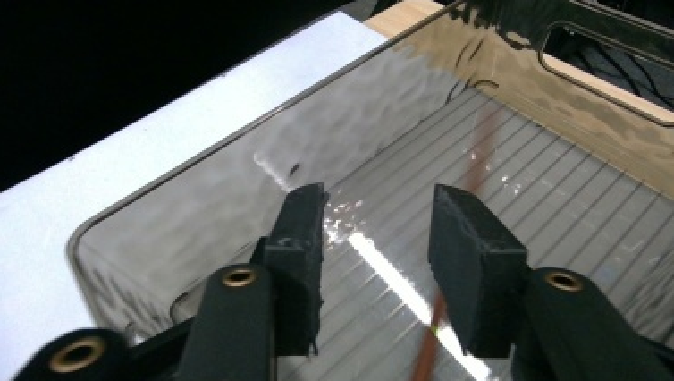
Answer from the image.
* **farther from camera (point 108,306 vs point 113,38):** point 113,38
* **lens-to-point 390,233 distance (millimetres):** 213
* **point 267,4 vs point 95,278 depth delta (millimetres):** 282
